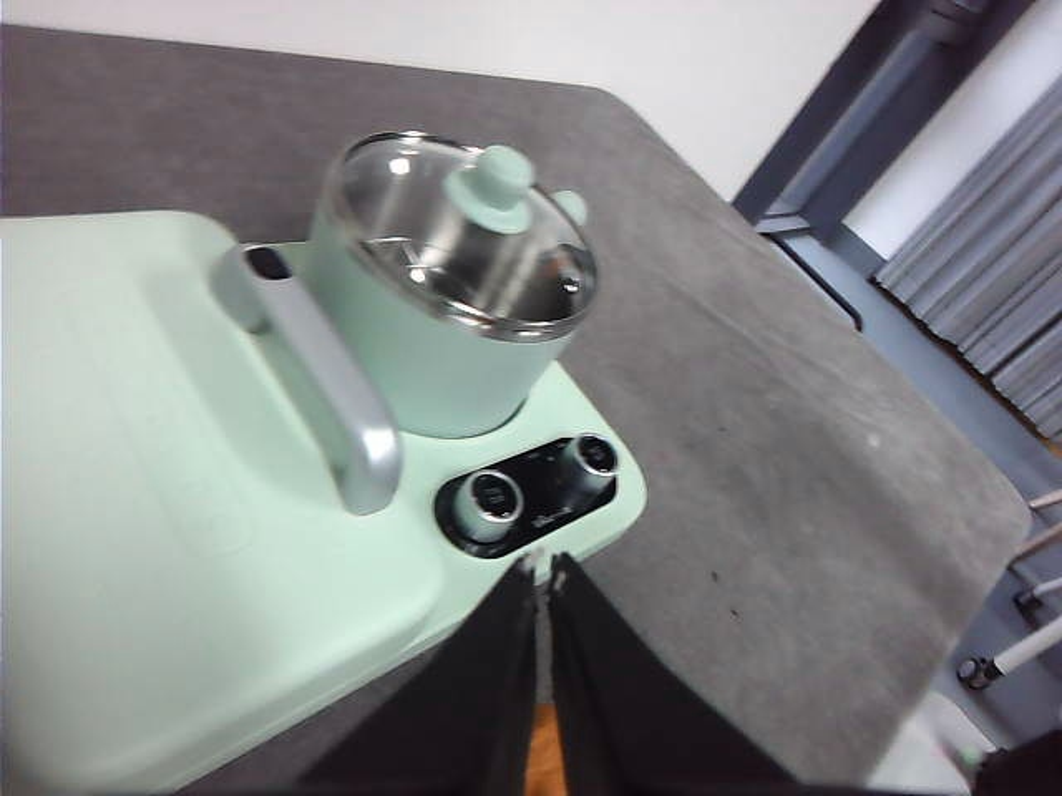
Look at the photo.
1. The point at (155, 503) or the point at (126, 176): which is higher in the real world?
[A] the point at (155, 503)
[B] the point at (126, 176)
[A] the point at (155, 503)
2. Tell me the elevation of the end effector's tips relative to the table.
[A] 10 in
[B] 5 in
[A] 10 in
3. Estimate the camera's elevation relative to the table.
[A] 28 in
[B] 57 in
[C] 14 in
[C] 14 in
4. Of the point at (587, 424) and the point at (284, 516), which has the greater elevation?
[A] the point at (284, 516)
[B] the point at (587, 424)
[A] the point at (284, 516)
